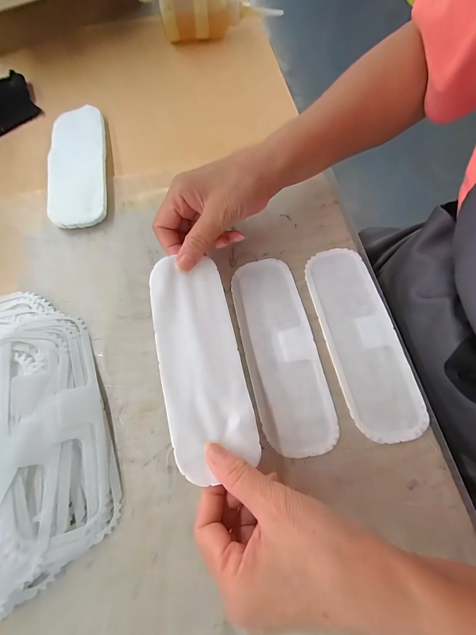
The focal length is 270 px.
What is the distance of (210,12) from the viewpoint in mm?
384

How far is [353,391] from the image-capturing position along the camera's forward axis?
254mm

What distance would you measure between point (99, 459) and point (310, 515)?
0.573ft

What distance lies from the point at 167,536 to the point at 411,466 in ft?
0.689

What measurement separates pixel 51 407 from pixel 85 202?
0.739ft

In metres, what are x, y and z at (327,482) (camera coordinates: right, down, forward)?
(0.073, 0.136, 0.224)

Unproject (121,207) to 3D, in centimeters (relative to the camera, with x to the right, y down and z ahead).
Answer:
(-14.0, -13.2, 32.6)

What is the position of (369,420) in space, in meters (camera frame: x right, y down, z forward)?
(0.118, 0.092, 0.244)

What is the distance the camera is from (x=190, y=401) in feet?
0.712

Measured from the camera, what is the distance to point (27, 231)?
1.038ft

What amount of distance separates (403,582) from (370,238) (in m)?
0.401

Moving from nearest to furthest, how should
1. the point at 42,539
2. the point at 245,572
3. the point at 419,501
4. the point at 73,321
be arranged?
the point at 245,572, the point at 42,539, the point at 419,501, the point at 73,321

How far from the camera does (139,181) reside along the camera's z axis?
1.094 feet

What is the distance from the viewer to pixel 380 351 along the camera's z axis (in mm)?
263

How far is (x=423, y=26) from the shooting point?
0.237 meters

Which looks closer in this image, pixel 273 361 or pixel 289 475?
pixel 289 475

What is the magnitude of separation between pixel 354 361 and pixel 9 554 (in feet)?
1.003

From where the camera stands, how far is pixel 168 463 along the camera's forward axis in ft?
0.769

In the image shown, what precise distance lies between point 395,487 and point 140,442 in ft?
0.721

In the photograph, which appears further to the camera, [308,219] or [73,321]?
[308,219]

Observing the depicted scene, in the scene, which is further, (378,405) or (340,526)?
(378,405)

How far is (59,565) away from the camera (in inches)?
7.96

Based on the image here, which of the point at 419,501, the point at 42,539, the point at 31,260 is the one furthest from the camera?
the point at 31,260
